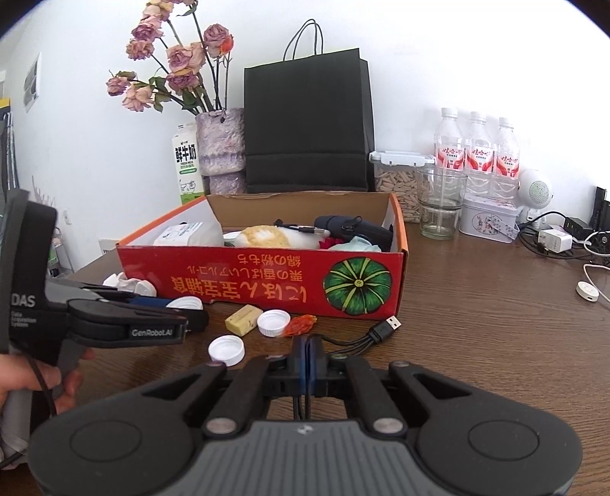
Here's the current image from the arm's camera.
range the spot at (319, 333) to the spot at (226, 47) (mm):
478
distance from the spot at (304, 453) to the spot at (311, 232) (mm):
307
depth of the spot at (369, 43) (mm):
444
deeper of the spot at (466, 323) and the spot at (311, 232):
spot at (311, 232)
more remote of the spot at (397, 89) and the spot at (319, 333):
spot at (397, 89)
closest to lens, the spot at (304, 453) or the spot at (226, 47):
spot at (304, 453)
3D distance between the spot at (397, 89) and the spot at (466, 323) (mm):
499
